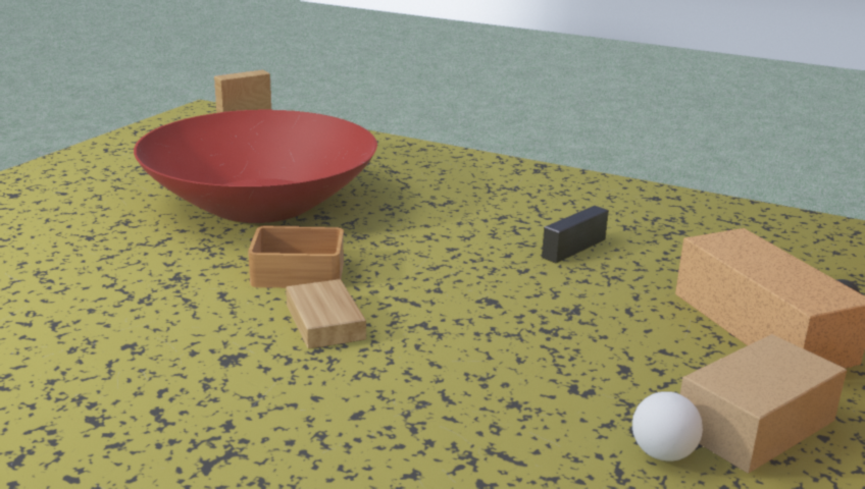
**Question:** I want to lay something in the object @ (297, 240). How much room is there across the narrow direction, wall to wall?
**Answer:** 50 mm.

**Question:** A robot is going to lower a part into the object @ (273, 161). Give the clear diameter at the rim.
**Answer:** 218 mm.

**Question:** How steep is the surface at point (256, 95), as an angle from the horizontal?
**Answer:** 90 deg.

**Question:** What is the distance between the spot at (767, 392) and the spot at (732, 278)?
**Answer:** 147 mm.

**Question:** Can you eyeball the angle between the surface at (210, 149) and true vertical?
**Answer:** 47 deg.

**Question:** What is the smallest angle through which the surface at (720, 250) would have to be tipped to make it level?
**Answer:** 0 deg.

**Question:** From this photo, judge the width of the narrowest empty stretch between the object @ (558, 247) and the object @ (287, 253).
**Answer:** 168 mm.

